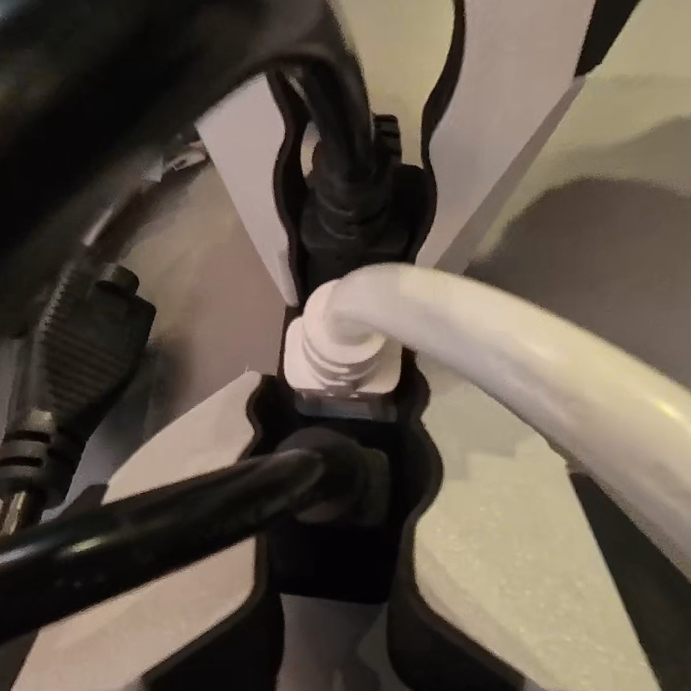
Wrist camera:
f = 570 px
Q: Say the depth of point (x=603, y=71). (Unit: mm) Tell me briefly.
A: The camera sees point (x=603, y=71) at a depth of 207 millimeters.
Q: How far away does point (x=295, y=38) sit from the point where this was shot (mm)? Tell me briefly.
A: From where the picture was taken, point (x=295, y=38) is about 49 millimeters away.
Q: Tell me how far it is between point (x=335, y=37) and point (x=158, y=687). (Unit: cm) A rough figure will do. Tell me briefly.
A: Measured point to point, point (x=335, y=37) and point (x=158, y=687) are 7 centimeters apart.
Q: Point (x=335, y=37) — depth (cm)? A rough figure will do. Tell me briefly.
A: The depth of point (x=335, y=37) is 6 centimeters.
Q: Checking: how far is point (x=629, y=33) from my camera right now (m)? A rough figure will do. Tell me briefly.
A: From where the picture was taken, point (x=629, y=33) is about 0.21 meters away.
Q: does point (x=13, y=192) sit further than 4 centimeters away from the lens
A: no
